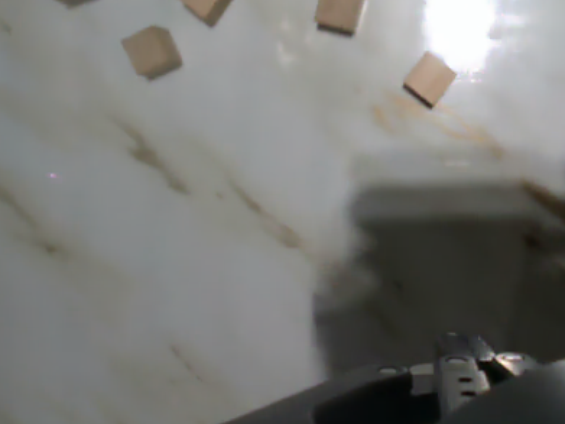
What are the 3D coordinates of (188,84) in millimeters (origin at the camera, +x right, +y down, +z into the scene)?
(-51, -70, 364)

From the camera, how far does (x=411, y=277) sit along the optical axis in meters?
0.36

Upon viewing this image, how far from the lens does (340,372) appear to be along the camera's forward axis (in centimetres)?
37.6

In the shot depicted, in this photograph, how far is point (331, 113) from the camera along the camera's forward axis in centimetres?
35.1

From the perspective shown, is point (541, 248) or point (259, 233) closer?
point (541, 248)

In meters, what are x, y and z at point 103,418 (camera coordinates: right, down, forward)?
(-0.107, 0.125, 0.413)

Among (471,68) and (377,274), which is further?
(377,274)

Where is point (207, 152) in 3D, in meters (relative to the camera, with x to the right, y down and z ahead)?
(-0.042, -0.033, 0.369)

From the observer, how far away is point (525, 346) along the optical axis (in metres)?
0.35

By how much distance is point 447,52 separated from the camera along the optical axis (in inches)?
13.14

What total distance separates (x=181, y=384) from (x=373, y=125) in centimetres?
19.0

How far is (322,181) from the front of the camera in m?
0.36

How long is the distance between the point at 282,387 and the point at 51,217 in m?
0.17

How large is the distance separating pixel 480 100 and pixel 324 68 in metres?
0.09

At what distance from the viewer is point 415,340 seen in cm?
36.3

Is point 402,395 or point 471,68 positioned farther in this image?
point 471,68

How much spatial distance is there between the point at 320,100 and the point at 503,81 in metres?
0.10

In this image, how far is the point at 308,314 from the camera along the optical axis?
0.37m

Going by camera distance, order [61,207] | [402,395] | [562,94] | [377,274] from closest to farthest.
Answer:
1. [402,395]
2. [562,94]
3. [377,274]
4. [61,207]

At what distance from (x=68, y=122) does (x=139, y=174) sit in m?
0.05

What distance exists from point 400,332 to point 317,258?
6.3 cm

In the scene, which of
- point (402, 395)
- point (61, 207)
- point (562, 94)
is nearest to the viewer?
point (402, 395)

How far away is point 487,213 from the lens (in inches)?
13.51
